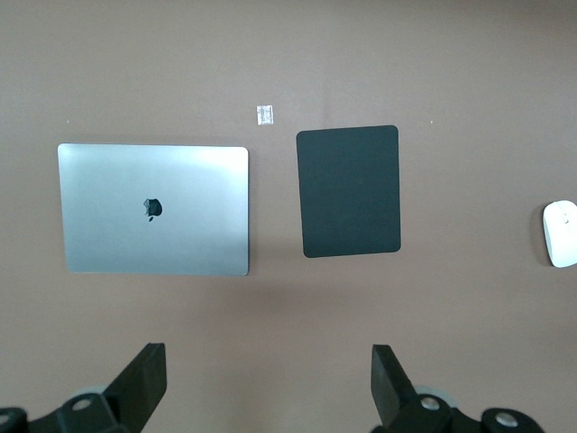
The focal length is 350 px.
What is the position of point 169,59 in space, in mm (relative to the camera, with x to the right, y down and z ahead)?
(-190, -250, 540)

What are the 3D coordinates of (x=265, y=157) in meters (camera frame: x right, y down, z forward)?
(-0.041, -0.101, 0.563)

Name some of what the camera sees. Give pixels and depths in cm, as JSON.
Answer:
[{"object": "mouse", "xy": [561, 233], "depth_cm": 56.6}]

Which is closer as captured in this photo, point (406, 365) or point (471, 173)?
point (471, 173)

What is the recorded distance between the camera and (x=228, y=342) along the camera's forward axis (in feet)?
2.00

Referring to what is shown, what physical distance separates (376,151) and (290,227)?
0.609 ft

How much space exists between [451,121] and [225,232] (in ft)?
1.32

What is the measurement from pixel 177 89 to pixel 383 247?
419 millimetres

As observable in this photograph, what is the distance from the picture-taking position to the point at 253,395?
2.052 feet

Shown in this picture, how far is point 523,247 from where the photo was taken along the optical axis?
58.5cm

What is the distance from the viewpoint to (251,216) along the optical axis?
1.893ft

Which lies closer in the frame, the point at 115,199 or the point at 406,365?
the point at 115,199

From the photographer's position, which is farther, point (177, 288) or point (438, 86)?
point (177, 288)

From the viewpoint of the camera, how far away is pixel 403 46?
21.15 inches

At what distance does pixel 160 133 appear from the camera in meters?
0.56

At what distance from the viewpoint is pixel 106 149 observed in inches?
21.70

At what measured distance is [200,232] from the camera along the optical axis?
57.1 cm

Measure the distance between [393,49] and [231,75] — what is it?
0.26 metres
